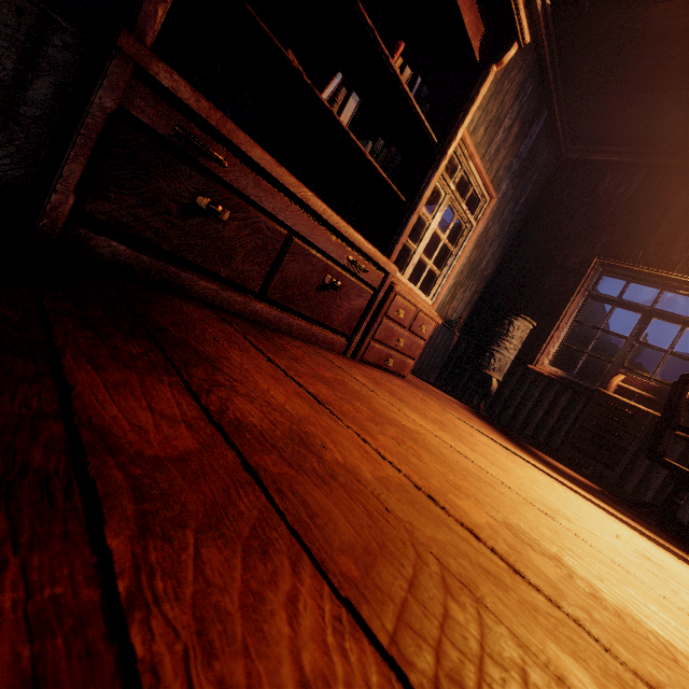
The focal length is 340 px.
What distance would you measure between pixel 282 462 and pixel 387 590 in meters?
0.27

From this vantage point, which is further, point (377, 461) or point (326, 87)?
point (326, 87)

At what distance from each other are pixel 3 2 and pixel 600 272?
5.53 meters

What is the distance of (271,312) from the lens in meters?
2.12

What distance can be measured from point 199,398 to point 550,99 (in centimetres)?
542

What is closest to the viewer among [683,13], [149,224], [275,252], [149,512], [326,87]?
[149,512]

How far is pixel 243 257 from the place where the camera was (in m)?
1.84

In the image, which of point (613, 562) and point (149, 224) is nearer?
point (613, 562)

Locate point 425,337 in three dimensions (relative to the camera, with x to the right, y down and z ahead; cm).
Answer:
(80, -7, 337)

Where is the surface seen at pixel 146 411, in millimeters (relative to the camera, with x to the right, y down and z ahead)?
(-320, 109, 559)

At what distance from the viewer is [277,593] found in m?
0.36

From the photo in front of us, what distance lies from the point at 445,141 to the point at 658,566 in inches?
109

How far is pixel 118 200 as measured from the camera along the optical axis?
4.58 ft

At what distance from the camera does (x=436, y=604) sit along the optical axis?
0.47m

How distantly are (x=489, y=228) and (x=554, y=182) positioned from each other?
1.46 m

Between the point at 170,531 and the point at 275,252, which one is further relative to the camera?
the point at 275,252

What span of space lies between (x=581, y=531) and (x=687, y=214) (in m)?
4.72

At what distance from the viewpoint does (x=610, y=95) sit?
3969 millimetres

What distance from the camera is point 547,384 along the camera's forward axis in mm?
4406

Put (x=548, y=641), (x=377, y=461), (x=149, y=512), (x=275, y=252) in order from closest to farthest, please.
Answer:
(x=149, y=512), (x=548, y=641), (x=377, y=461), (x=275, y=252)

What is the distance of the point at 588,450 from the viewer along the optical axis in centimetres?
345

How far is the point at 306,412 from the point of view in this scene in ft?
3.13

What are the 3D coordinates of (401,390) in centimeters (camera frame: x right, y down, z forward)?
(41, 33, 248)
